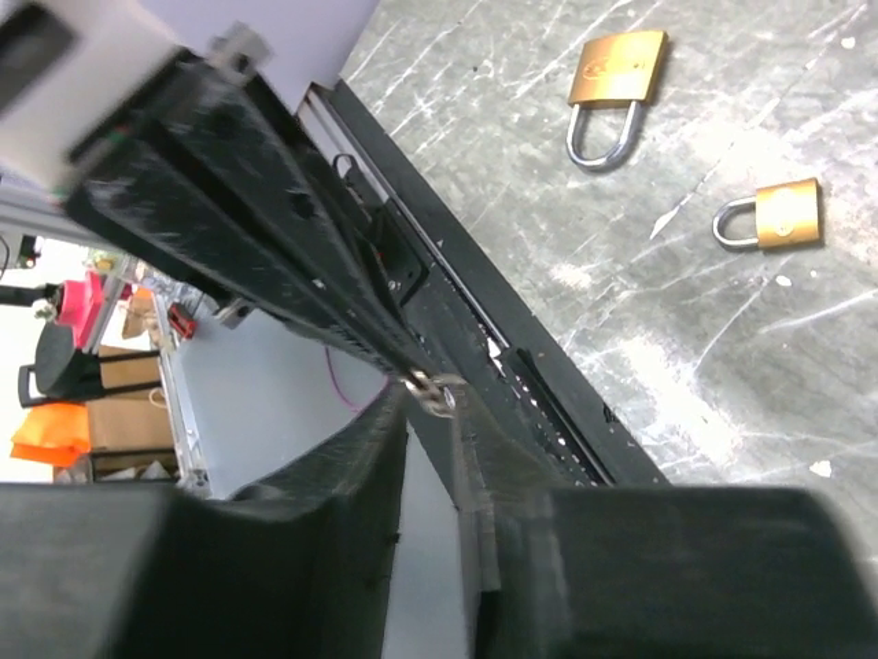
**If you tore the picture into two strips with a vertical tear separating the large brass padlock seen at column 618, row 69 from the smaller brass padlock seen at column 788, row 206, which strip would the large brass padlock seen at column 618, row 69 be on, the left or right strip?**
Left.

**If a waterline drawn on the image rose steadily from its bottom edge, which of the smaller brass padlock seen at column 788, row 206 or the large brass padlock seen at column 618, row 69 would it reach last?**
The large brass padlock.

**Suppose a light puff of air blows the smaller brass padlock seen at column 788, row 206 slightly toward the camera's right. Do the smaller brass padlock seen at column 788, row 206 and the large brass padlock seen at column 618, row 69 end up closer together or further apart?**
Further apart.

